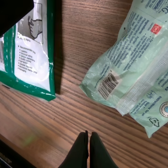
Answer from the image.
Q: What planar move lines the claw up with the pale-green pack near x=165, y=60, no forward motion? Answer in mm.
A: right: 51 mm, up: 43 mm
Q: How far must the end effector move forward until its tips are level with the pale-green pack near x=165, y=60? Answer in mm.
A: 27 mm
